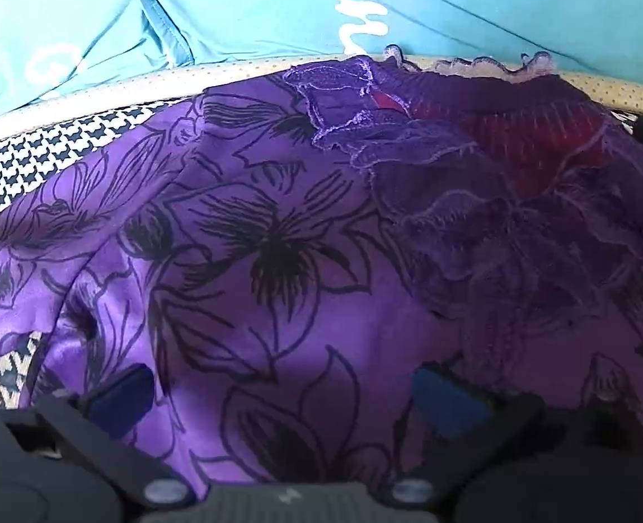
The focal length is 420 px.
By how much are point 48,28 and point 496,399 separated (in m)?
0.42

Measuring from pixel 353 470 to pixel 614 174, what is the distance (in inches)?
8.19

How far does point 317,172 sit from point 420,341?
91 mm

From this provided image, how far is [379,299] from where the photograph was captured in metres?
0.16

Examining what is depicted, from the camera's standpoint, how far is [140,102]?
295 millimetres

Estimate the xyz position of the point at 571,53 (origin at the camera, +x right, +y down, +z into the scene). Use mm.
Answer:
(205, -167, 261)

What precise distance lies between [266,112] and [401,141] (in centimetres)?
8.3

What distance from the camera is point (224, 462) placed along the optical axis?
12.8 centimetres

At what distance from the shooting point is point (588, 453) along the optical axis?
61 millimetres

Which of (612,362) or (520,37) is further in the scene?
(520,37)

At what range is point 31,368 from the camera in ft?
0.54

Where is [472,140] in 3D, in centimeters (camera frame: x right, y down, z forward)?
(8.0, -6.3, 20.3)

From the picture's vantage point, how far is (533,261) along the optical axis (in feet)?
0.56

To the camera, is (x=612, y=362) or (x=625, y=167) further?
(x=625, y=167)

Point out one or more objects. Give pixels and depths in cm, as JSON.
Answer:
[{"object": "purple floral garment", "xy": [280, 242], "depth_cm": 17.1}]

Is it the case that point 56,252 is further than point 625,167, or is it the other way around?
point 625,167

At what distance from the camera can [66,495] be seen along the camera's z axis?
0.05 m

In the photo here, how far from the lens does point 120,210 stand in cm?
19.2
